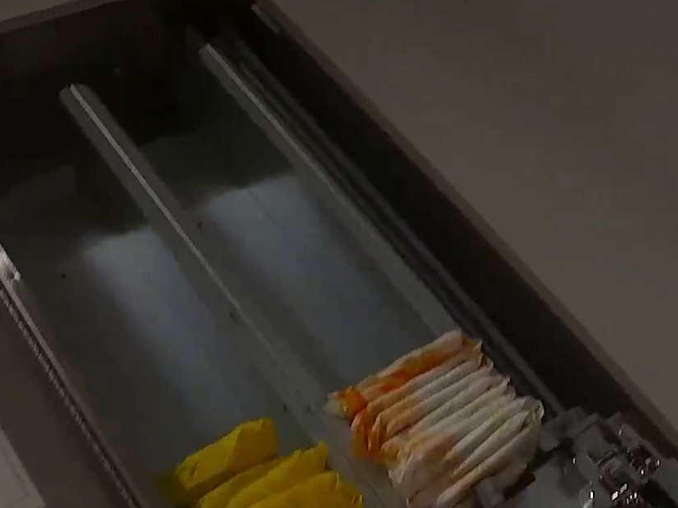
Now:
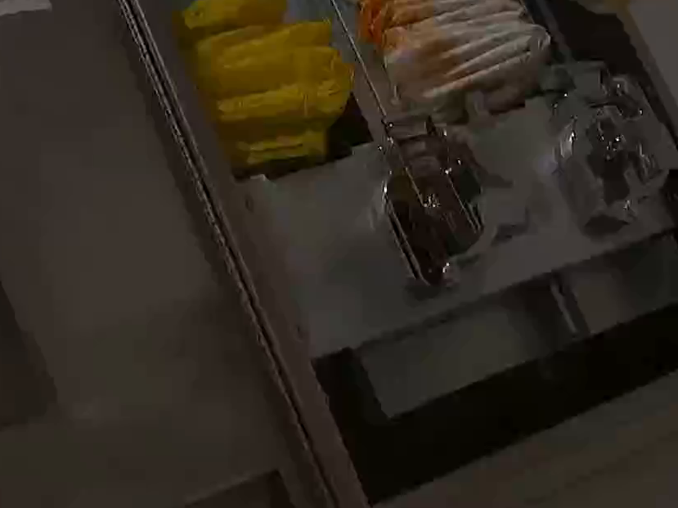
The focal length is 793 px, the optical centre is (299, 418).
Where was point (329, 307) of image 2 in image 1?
out of view
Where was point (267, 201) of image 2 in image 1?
out of view
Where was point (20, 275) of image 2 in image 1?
out of view
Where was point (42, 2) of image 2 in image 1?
[36, 503]
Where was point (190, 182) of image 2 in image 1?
out of view
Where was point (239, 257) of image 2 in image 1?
out of view
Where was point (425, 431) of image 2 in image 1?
out of view
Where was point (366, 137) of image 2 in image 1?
out of view
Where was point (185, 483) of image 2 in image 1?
out of view
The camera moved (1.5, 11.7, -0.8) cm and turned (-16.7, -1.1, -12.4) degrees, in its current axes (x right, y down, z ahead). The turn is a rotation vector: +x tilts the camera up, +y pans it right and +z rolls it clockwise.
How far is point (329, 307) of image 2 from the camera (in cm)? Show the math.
Match in image 1: out of view, so can't triangulate
Depth ≈ 40.7 cm
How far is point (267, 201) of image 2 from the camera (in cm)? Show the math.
Match in image 1: out of view, so can't triangulate
Depth ≈ 40.9 cm
